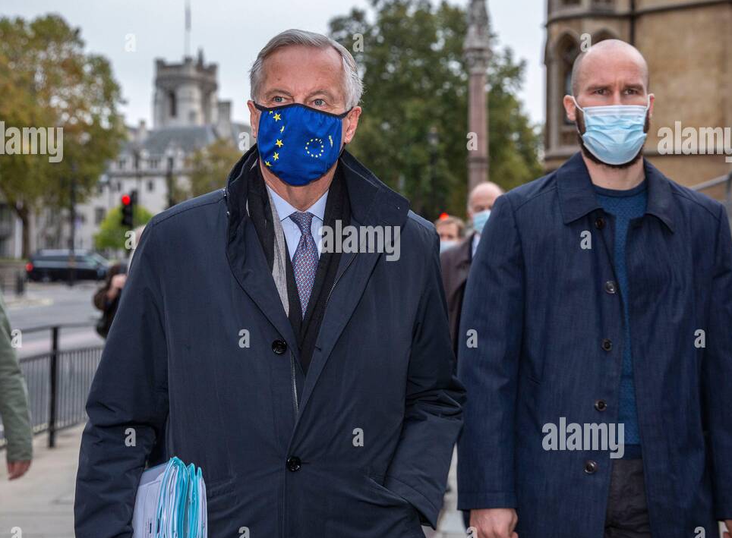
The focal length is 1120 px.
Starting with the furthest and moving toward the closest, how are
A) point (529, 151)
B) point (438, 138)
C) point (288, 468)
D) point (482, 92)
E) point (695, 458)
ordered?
point (529, 151) > point (438, 138) > point (482, 92) > point (695, 458) > point (288, 468)

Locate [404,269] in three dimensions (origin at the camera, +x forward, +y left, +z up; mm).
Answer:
(3032, -104, 0)

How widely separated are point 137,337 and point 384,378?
66cm

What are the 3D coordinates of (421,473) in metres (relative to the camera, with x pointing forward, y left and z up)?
(2.95, -0.15, -0.54)

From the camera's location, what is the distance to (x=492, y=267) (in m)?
3.61

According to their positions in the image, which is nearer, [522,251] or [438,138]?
[522,251]

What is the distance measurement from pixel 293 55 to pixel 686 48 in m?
29.6

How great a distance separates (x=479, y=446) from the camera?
3458 mm

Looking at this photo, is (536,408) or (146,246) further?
(536,408)

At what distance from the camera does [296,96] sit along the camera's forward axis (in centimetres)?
304

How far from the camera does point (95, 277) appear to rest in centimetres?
6353

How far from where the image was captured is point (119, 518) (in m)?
2.82

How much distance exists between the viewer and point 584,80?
12.5ft

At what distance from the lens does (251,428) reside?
2830 millimetres

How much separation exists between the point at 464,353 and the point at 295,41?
3.89 feet

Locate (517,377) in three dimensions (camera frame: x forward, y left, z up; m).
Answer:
(3.60, -0.49, -0.35)

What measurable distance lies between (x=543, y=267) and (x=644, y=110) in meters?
0.67

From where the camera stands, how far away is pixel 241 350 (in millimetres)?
2846

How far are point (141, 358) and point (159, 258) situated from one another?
268mm

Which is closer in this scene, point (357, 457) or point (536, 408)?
point (357, 457)

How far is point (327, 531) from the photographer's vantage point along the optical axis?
285 centimetres

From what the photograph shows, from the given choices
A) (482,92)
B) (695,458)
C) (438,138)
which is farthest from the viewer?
(438,138)

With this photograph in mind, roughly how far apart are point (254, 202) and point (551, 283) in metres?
1.07
